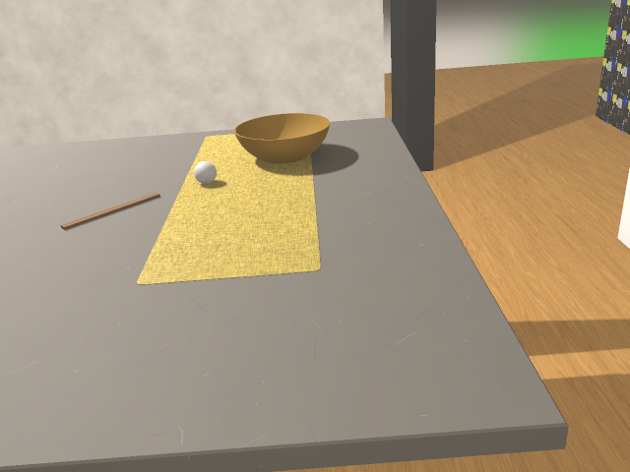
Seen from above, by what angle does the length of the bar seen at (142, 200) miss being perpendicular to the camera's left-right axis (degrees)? 48
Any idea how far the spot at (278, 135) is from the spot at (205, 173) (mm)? 239
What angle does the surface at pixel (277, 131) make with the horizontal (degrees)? 55
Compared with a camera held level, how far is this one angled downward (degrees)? 26
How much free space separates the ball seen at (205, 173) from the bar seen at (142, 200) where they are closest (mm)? 69
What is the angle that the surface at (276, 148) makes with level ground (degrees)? 64
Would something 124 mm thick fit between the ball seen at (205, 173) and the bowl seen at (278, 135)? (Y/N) N
